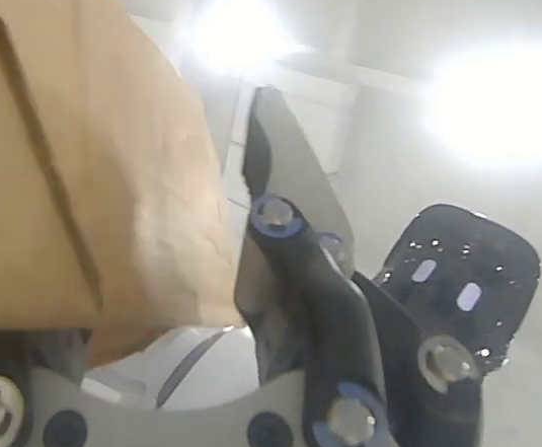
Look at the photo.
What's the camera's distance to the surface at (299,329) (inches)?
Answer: around 3.3 in
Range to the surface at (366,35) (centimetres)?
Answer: around 412.3 cm
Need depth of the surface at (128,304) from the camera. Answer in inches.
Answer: around 3.6 in
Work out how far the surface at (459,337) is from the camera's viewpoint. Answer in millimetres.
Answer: around 599 mm
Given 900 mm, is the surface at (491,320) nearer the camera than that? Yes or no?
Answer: yes
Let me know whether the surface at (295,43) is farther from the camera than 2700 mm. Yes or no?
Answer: yes
